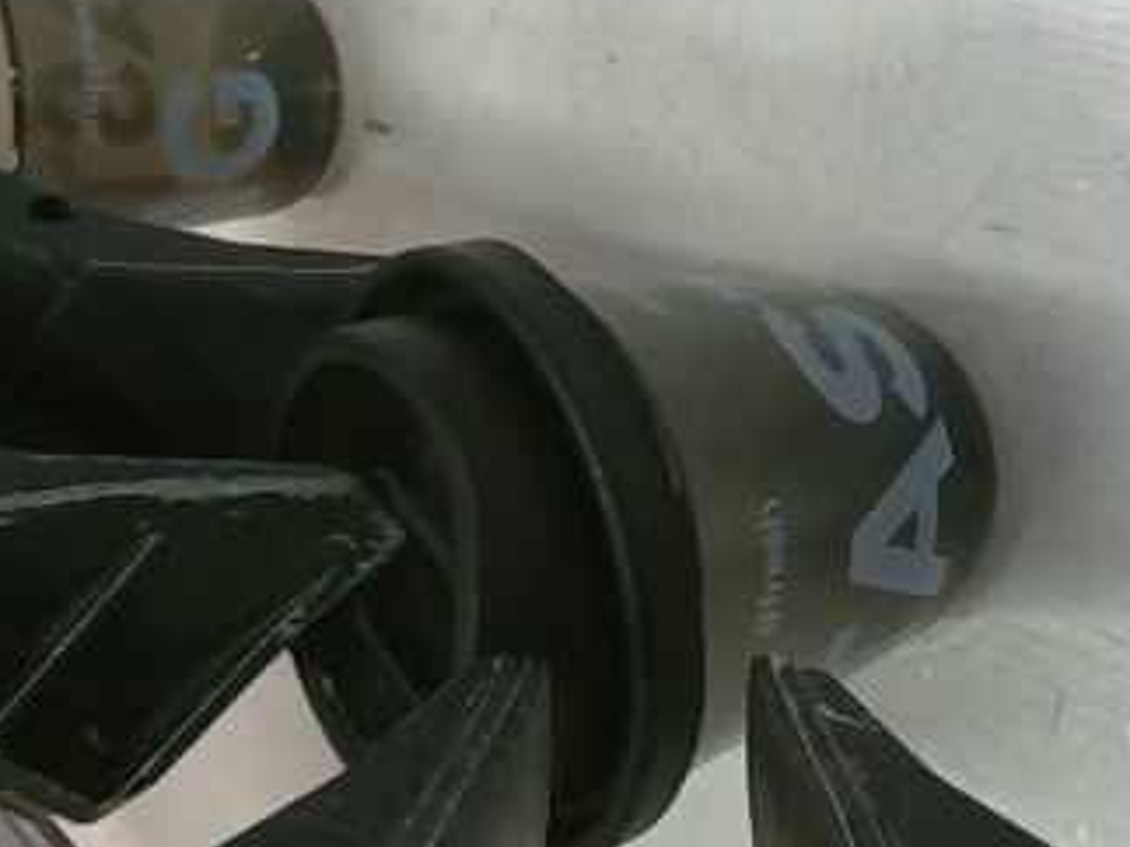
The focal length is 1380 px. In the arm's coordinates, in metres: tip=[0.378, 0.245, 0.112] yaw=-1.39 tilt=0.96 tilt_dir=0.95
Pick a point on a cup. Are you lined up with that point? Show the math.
Cup: pixel (148, 78)
Where the gripper would land if lowered straight down: (1099, 458)
Gap right in the picture ≈ -0.206 m
Gap up in the picture ≈ 0.061 m
Picture right, in the arm's axes = (cos(yaw), sin(yaw)) = (cos(-1.39), sin(-1.39)) = (0.180, -0.984)
Picture up, in the arm's axes = (-sin(yaw), cos(yaw)) = (0.984, 0.180)
Move = gap right · picture right + gap up · picture up = -0.206 · (0.180, -0.984) + 0.061 · (0.984, 0.180) = (0.023, 0.214) m
New position = tip + move = (0.378, 0.245) + (0.023, 0.214) = (0.401, 0.459) m
Distance to move = √(0.023² + 0.214²) = 0.215 m
Lined up (within 0.02 m)? 0.215 ≥ 0.02, so no
